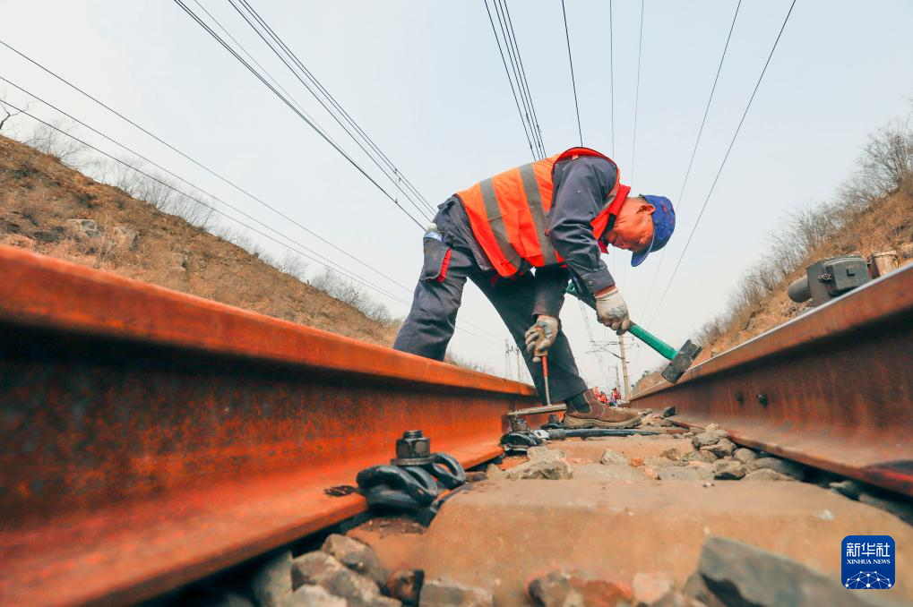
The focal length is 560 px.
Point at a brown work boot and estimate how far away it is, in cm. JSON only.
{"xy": [599, 415], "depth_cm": 202.9}
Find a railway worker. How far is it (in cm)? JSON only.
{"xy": [538, 266], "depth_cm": 181.3}
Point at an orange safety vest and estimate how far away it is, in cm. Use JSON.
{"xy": [528, 212], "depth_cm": 177.8}
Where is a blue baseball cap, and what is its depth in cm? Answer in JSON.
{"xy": [658, 227], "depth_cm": 202.8}
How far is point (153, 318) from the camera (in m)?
0.678
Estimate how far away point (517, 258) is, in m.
1.807
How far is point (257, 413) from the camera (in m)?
0.824
